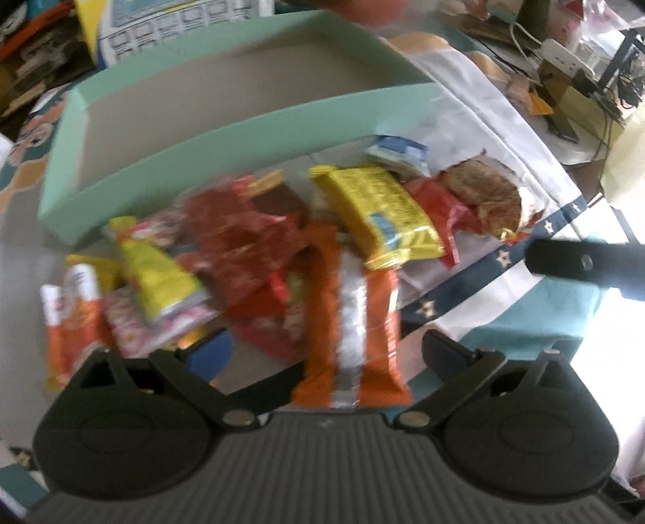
1. Camera distance of the point at (137, 198)? (Unit: cm)
The point at (137, 198) appears at a camera distance of 20.4cm.
2. If you stretched a string from the point at (265, 126) straight to the point at (253, 177), how long would it be? (Unit: cm)
distance from the point at (265, 126) to the point at (253, 177) is roughly 4.9cm
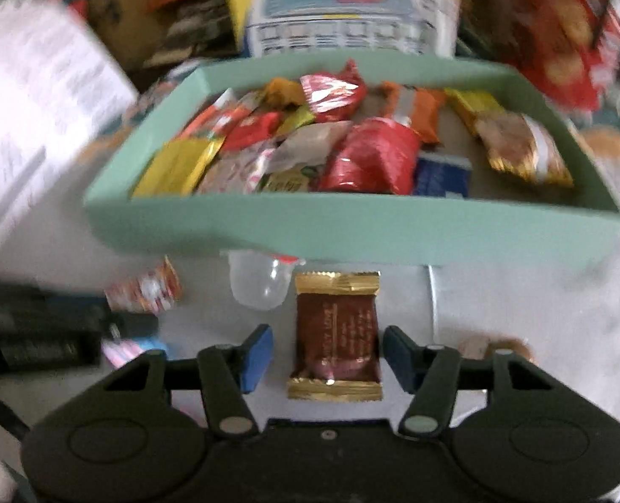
3. Camera distance of the point at (67, 211)? (Unit: cm)
The point at (67, 211) appears at a camera distance of 28.3cm.
4. If you stretched a string from the point at (173, 344) straight to the point at (359, 27), how long would it be? (Unit: cm)
distance from the point at (173, 344) to the point at (359, 27) is roughly 42.6cm
